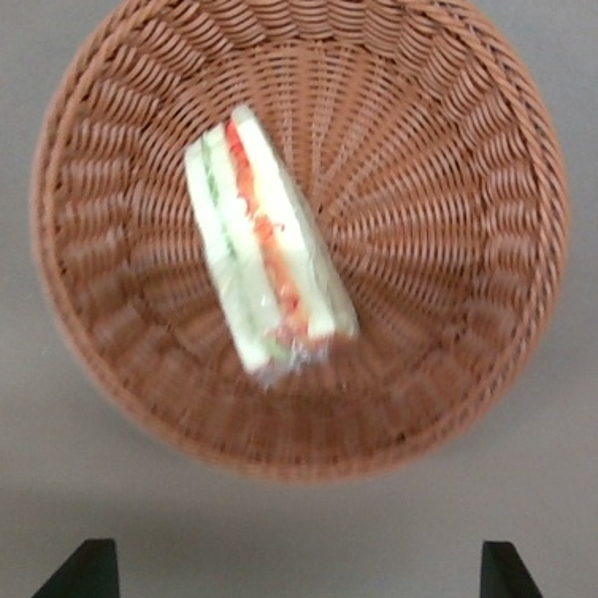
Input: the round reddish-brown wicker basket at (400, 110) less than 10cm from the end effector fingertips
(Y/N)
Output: N
